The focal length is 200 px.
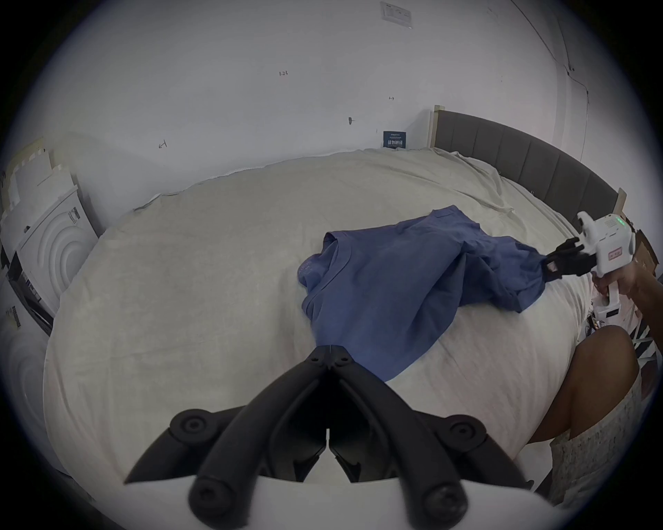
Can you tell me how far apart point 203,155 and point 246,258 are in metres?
0.808

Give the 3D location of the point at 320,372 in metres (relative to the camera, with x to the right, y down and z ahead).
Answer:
(-0.005, 0.051, 0.083)

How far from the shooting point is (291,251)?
12.73 inches

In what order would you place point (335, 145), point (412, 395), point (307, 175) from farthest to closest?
point (335, 145)
point (307, 175)
point (412, 395)

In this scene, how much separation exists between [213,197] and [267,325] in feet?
1.708

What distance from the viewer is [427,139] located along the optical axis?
1060 mm

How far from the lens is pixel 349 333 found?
185mm

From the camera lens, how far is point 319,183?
21.28 inches

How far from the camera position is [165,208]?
0.532 metres

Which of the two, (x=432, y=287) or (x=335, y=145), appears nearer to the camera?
(x=432, y=287)

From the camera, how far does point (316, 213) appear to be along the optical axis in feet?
1.346

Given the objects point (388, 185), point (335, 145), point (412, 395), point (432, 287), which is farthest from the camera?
point (335, 145)

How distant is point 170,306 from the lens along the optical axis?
0.788 feet

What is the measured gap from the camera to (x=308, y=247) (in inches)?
13.06

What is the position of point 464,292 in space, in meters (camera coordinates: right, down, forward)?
(0.192, 0.039, 0.241)

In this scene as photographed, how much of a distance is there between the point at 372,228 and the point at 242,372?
1.019ft

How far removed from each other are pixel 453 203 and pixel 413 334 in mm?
435

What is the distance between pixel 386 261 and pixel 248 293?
197mm

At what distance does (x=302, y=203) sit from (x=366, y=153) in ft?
2.000

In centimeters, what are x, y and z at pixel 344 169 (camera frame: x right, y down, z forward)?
(4.2, -33.9, 63.4)

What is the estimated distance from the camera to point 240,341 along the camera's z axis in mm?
211

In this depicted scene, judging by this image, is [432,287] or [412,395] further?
[432,287]
